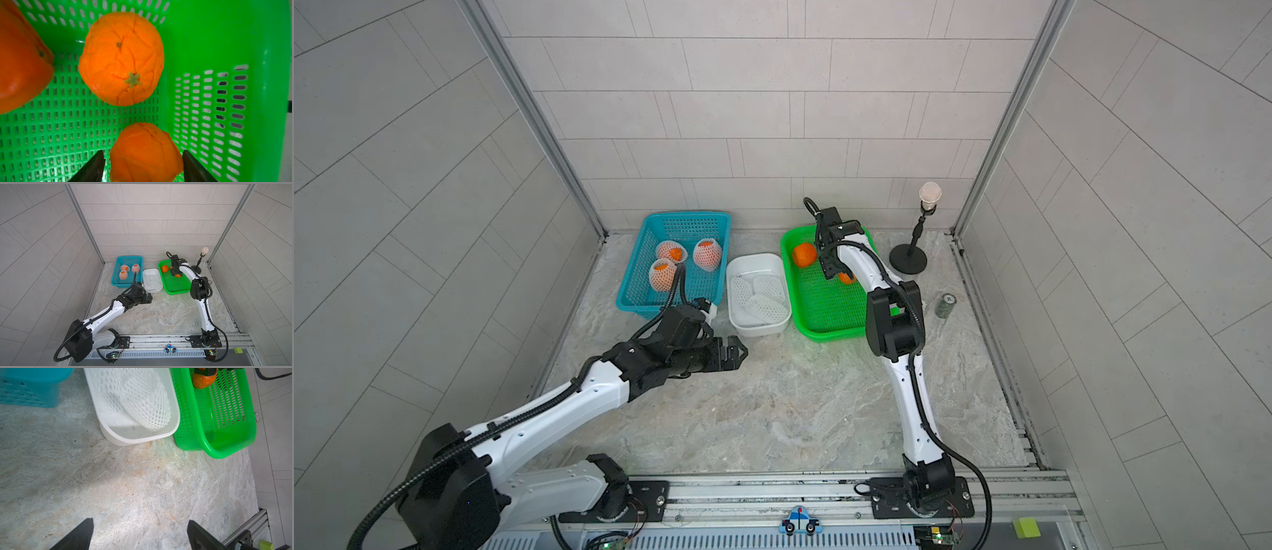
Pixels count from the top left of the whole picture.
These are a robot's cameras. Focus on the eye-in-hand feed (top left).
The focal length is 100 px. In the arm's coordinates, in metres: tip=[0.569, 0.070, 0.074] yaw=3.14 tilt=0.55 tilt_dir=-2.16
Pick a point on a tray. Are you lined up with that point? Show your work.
Tray: at (205, 39)
Where the gripper would land: (142, 154)
Gap right in the image ≈ 0.050 m
Gap up in the image ≈ 0.096 m
Image right, in the arm's axes = (cos(yaw), sin(yaw)) = (cos(3.14), sin(3.14)) = (-1.000, 0.002)
Image up, in the arm's axes = (-sin(yaw), cos(yaw)) = (-0.002, -1.000)
Move = gap right × image right + gap up × image up = 0.050 × (-1.000, 0.002) + 0.096 × (-0.002, -1.000) = (-0.050, -0.096) m
Target = tip + move = (0.569, 0.070) + (-0.050, -0.096) = (0.519, -0.026) m
Length of the move = √((-0.050)² + (-0.096)²) = 0.108 m
Lined up (within 0.02 m)? 0.108 ≥ 0.02, so no
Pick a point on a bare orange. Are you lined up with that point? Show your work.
Bare orange: at (147, 138)
Where the gripper would land: (142, 154)
Gap right in the image ≈ 0.002 m
Gap up in the image ≈ 0.017 m
Image right, in the arm's axes = (cos(yaw), sin(yaw)) = (cos(3.14), sin(3.14)) = (-1.000, 0.002)
Image up, in the arm's axes = (-sin(yaw), cos(yaw)) = (-0.002, -1.000)
Move = gap right × image right + gap up × image up = 0.002 × (-1.000, 0.002) + 0.017 × (-0.002, -1.000) = (-0.002, -0.017) m
Target = tip + move = (0.569, 0.070) + (-0.002, -0.017) = (0.567, 0.053) m
Length of the move = √((-0.002)² + (-0.017)²) = 0.017 m
Lined up (within 0.02 m)? 0.017 < 0.02, so yes
